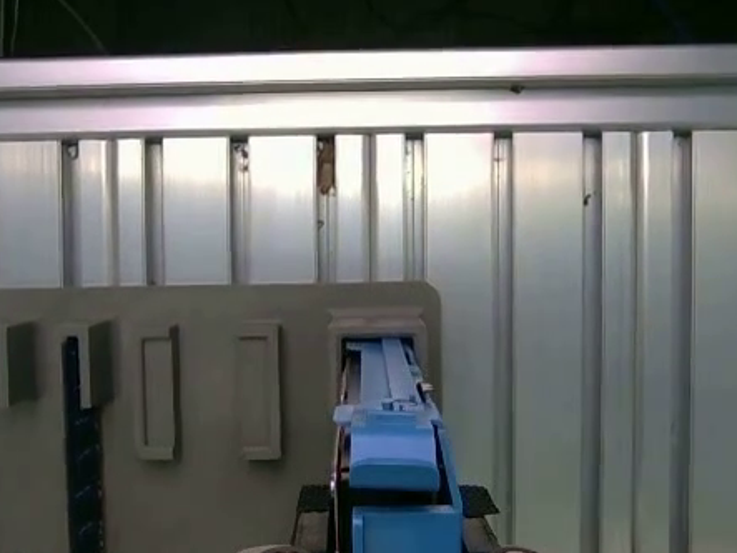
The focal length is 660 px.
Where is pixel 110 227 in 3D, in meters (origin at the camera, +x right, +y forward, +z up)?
(-0.119, 0.301, 0.023)

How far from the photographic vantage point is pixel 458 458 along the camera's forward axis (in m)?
0.30

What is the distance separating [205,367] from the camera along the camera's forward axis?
29.3cm

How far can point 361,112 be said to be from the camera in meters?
0.30

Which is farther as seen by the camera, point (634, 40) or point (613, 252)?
point (634, 40)

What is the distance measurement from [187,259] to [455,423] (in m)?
0.14

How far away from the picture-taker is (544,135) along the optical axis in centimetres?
29.6

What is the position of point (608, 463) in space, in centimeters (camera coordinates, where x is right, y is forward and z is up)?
(10.8, 30.2, -8.5)

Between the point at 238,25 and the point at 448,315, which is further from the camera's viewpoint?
the point at 238,25

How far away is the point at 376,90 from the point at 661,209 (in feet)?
0.45

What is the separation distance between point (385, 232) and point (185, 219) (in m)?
0.09

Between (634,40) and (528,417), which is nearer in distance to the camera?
(528,417)

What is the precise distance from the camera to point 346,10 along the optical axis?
1.11 m

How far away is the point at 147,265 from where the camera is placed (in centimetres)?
30.0

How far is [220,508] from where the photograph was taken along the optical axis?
11.68 inches

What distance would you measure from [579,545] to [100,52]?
3.693 ft

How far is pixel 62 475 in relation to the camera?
298mm

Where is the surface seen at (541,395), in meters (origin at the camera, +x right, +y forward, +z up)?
(0.078, 0.301, -0.054)

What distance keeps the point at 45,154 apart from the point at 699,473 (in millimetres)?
333

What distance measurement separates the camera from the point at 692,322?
29.9 centimetres
